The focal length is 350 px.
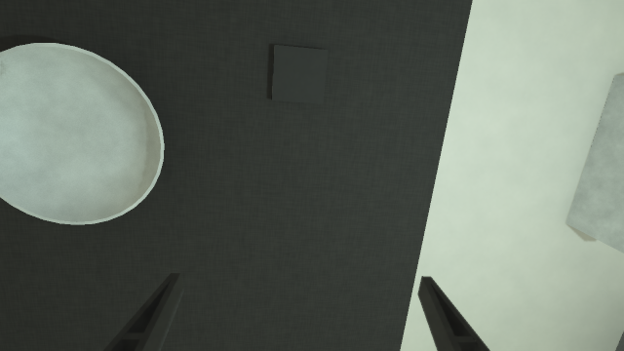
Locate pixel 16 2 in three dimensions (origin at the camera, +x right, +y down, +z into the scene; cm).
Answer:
(-25.4, -14.9, 30.2)

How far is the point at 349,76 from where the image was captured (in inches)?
14.37

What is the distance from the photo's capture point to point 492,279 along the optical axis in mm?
1626

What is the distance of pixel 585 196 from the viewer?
150.2 centimetres

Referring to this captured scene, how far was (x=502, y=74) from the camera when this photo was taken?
1330 millimetres

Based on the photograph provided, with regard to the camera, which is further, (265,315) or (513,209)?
(513,209)

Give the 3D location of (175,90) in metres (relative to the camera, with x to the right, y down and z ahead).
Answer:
(-0.133, -0.083, 0.343)

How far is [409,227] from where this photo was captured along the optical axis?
0.432 metres

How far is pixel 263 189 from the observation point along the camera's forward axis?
0.388 metres

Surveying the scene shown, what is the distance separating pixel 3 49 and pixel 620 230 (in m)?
1.826

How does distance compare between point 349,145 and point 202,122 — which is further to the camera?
point 349,145

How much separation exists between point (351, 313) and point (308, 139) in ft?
0.782

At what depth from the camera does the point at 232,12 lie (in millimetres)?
330

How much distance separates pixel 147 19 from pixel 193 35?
0.135 ft

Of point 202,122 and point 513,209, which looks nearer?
point 202,122

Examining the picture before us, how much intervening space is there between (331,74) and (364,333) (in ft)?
1.111

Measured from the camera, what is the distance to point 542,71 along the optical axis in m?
1.352
